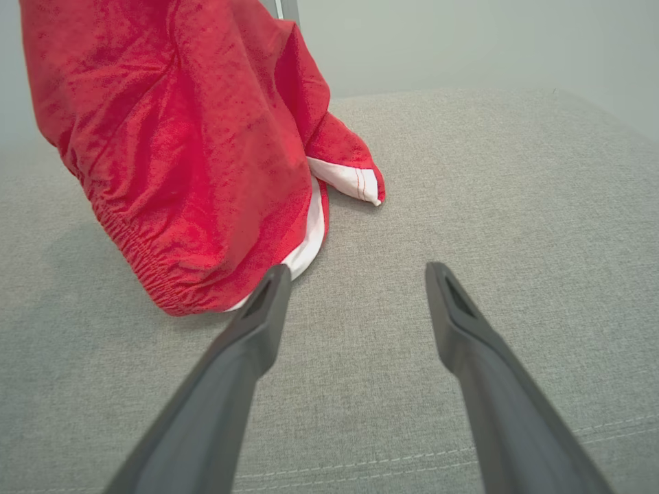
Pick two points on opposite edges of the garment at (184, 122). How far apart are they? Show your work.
Actual span ≈ 16.8 cm
Endpoints: (81, 183), (307, 51)
Apparent span = √((307 − 81)² + (183 − 51)²) = 262 px
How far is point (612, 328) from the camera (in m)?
0.22
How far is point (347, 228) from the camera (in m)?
0.28
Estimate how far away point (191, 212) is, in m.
0.21
